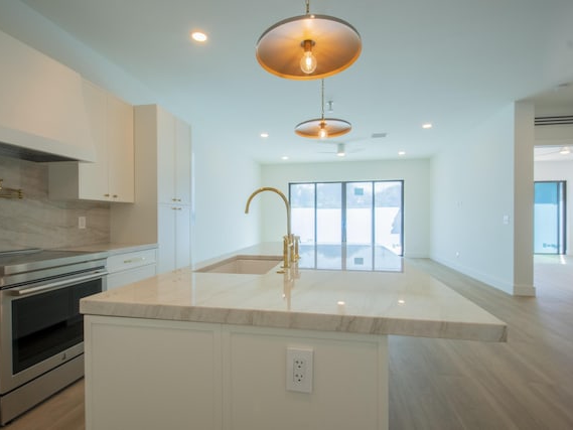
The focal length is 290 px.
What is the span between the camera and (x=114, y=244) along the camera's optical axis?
286 centimetres

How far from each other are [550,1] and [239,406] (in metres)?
3.28

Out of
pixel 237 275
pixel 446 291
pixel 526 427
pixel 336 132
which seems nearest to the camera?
pixel 446 291

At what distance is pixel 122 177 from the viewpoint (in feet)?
9.24

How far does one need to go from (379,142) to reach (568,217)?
670cm

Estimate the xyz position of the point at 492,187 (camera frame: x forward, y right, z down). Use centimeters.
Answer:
(473, 336, -44)

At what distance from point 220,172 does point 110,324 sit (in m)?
5.04

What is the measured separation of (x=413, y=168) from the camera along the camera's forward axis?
26.0 feet

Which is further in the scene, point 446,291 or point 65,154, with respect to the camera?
point 65,154

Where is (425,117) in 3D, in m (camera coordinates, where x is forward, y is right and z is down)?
(4.65, 2.22, -1.56)

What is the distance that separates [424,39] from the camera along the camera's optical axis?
103 inches

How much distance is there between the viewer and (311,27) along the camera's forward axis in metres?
1.25

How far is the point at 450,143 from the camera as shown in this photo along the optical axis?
20.3ft

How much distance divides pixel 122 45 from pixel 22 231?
5.95ft

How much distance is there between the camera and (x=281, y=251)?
93.3 inches

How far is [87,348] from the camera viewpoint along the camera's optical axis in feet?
3.28

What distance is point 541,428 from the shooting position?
1.65m

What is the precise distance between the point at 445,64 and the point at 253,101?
2295 mm

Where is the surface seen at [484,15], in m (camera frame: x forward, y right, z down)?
(2.30, 1.57, -1.58)

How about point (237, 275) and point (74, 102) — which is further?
point (74, 102)

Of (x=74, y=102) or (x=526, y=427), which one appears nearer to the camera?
(x=526, y=427)

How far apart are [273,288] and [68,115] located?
2.12m

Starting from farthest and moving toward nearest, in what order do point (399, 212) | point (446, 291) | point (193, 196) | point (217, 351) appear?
point (399, 212), point (193, 196), point (446, 291), point (217, 351)
